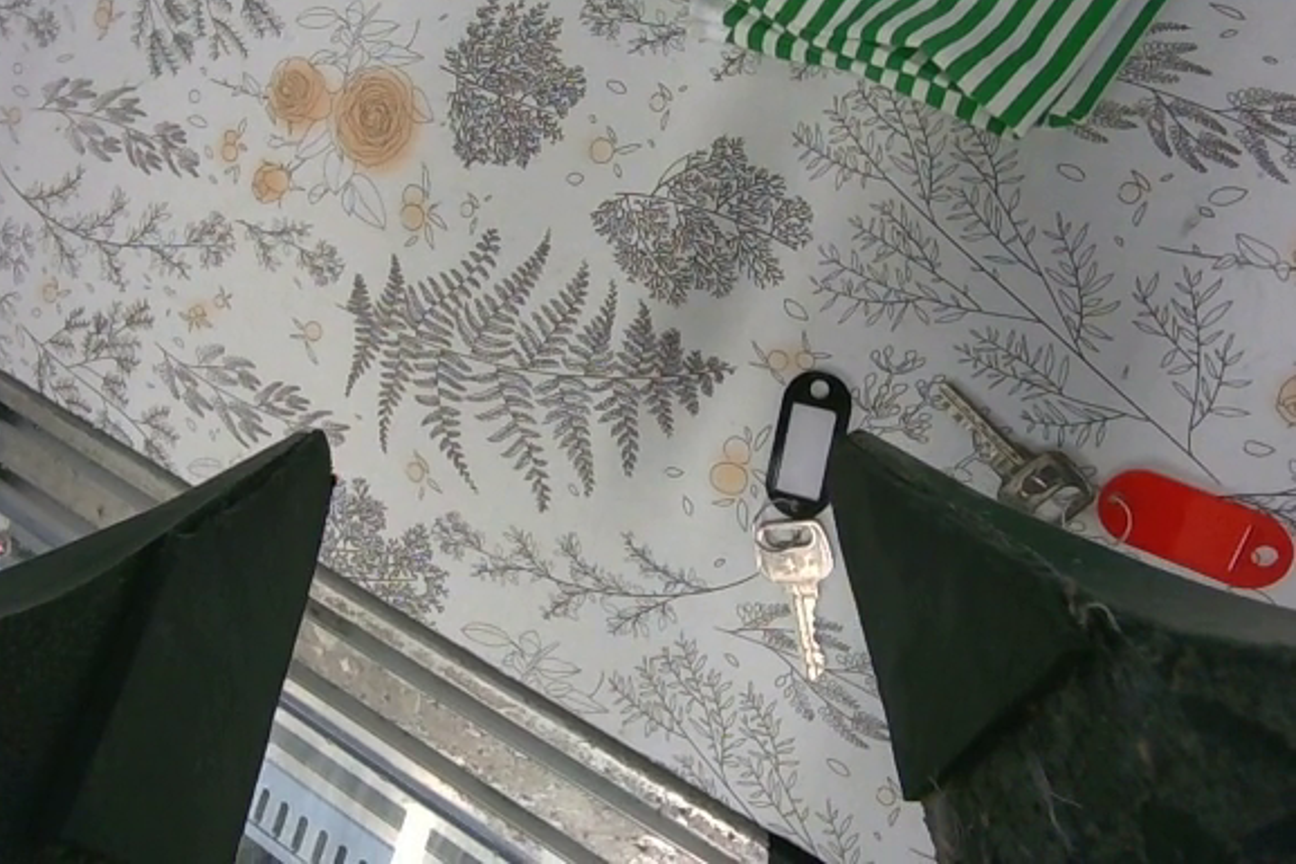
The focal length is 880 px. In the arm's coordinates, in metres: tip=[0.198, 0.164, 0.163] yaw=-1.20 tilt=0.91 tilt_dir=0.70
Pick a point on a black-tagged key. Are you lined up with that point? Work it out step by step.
Black-tagged key: at (805, 449)
Going straight down, the gripper lands at: (772, 379)
Gap right in the picture: about 0.011 m
Gap up in the picture: about -0.022 m
Picture right, in the arm's axes = (cos(yaw), sin(yaw)) = (cos(-1.20), sin(-1.20)) = (0.362, -0.932)
Picture up, in the arm's axes = (-sin(yaw), cos(yaw)) = (0.932, 0.362)
Move = gap right * picture right + gap up * picture up = 0.011 * (0.362, -0.932) + (-0.022) * (0.932, 0.362) = (-0.017, -0.018) m
Target = tip + move = (0.198, 0.164) + (-0.017, -0.018) = (0.181, 0.146) m
Distance to move = sqrt((-0.017)^2 + (-0.018)^2) = 0.025 m
Lined up (within 0.02 m)? 0.025 >= 0.02, so no
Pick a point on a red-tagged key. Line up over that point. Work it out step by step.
Red-tagged key: at (1196, 528)
Going straight down, the gripper lands at: (772, 379)
Gap right in the picture: about 0.120 m
Gap up in the picture: about -0.039 m
Picture right, in the arm's axes = (cos(yaw), sin(yaw)) = (cos(-1.20), sin(-1.20)) = (0.362, -0.932)
Picture up, in the arm's axes = (-sin(yaw), cos(yaw)) = (0.932, 0.362)
Move = gap right * picture right + gap up * picture up = 0.120 * (0.362, -0.932) + (-0.039) * (0.932, 0.362) = (0.007, -0.126) m
Target = tip + move = (0.198, 0.164) + (0.007, -0.126) = (0.205, 0.038) m
Distance to move = sqrt(0.007^2 + (-0.126)^2) = 0.126 m
Lined up before the move (within 0.02 m)? 0.126 >= 0.02, so no
